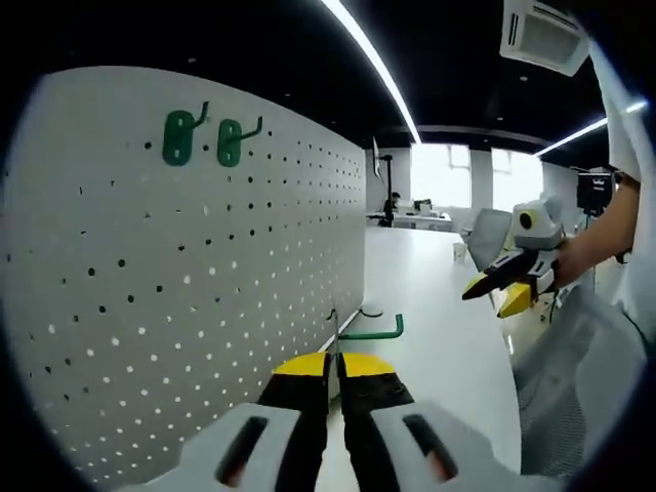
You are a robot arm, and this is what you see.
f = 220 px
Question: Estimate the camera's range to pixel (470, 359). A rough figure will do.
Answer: 29 centimeters from the camera.

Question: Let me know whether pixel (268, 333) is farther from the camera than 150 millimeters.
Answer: yes

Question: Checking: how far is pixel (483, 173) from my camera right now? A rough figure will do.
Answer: Depth: 434 centimeters.

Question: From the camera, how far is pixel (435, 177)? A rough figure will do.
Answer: 486 centimeters.

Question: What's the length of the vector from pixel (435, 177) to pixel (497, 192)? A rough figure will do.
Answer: Around 183 centimeters, point to point.

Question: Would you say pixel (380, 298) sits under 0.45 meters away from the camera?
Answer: no

